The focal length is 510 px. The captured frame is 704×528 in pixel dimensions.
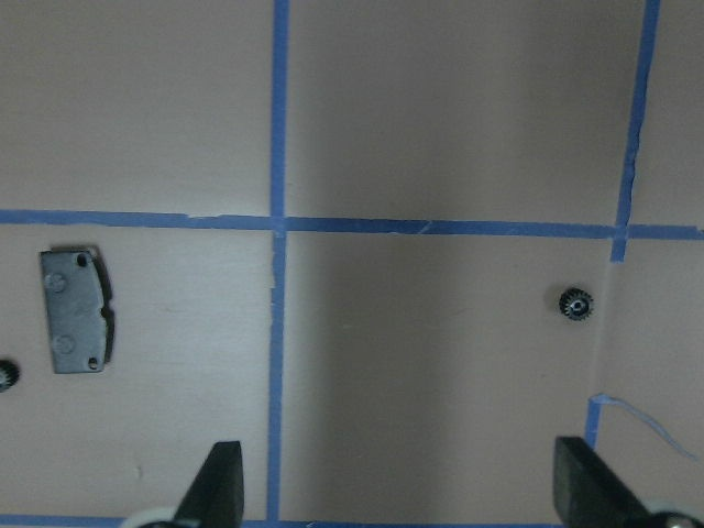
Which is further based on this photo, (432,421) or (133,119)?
(432,421)

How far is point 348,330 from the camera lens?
0.37 metres

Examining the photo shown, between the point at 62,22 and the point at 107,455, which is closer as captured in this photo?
the point at 62,22

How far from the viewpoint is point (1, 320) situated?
0.37 metres

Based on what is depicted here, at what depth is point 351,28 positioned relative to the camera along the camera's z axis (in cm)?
33.4

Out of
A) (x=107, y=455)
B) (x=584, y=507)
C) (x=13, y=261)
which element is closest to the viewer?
(x=584, y=507)

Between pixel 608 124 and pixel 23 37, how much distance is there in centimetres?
39.4

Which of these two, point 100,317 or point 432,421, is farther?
point 432,421

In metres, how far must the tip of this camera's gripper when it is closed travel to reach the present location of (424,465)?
0.26

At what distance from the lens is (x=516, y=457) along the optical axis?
0.39 meters

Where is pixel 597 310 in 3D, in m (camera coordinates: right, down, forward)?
(0.177, 0.033, 0.372)

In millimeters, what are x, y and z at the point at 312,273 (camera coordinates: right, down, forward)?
(-30, 5, 365)

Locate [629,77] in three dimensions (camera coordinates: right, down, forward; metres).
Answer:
(0.184, -0.127, 0.341)

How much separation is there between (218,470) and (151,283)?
26.7 centimetres

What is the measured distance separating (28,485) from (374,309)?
0.30 m

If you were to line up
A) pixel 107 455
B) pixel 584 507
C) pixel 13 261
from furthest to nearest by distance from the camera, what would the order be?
pixel 107 455
pixel 13 261
pixel 584 507

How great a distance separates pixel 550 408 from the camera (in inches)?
15.22

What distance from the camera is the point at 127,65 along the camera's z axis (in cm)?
33.7

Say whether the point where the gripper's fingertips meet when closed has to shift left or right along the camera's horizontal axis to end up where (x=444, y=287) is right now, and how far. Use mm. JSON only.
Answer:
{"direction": "right", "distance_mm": 52}

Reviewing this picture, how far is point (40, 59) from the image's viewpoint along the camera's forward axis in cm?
33.6

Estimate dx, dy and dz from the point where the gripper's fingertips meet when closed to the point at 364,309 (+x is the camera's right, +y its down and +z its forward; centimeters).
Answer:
(-0.5, -2.6, 21.1)

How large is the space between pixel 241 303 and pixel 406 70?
0.20m

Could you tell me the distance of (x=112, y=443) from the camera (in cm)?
39.0

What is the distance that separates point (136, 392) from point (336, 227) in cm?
19.4

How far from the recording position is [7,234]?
1.174 feet

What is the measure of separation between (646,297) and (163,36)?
381mm

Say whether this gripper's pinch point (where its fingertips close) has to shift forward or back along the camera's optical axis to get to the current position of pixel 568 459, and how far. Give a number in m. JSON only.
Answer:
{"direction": "back", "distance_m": 0.026}
